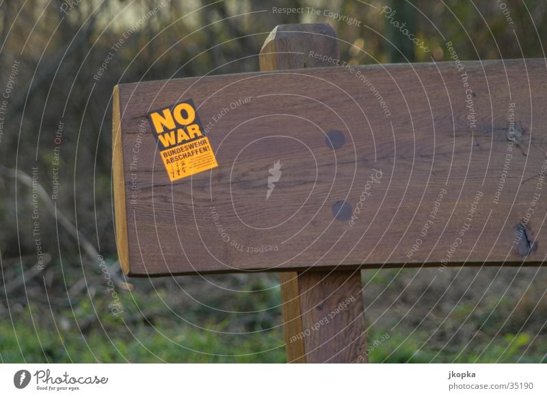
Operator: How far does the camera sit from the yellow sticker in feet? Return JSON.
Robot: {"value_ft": 5.0}
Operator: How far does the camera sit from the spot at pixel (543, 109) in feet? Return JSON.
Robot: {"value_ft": 5.2}
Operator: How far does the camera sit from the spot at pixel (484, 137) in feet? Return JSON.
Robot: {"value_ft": 5.2}
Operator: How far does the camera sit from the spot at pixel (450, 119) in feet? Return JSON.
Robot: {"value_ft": 5.1}
